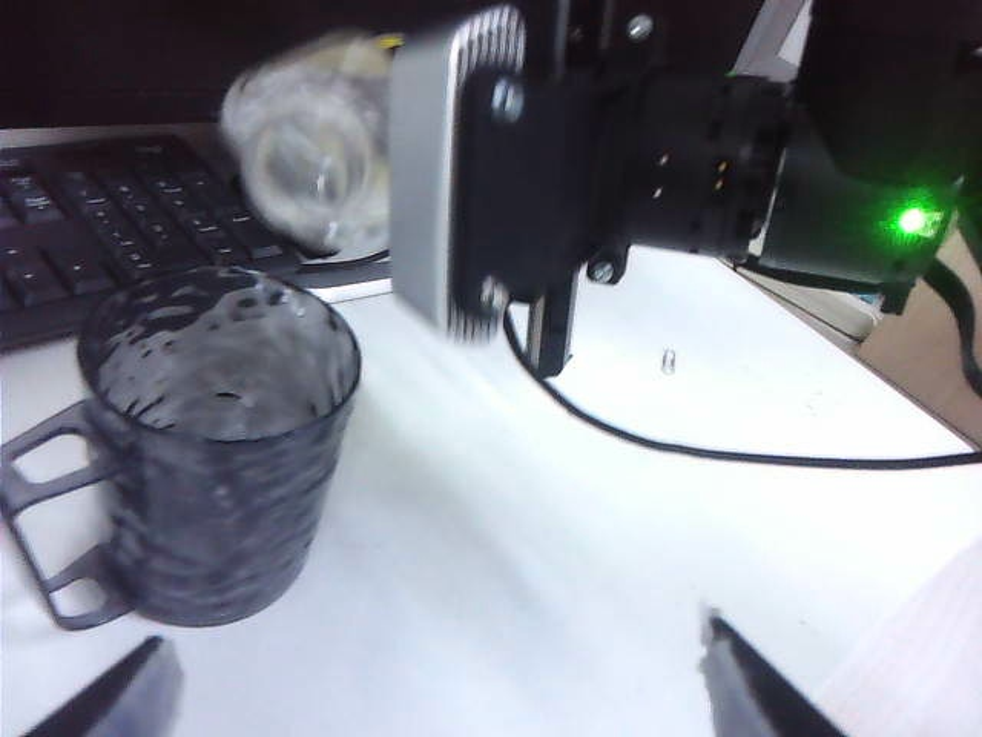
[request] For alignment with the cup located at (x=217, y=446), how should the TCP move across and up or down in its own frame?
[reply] 6.5 cm left / 2.4 cm down
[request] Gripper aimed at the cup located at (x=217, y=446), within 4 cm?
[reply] no
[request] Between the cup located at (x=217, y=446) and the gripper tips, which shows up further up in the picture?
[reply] the cup located at (x=217, y=446)
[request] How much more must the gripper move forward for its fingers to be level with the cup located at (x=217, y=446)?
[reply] 8.1 cm
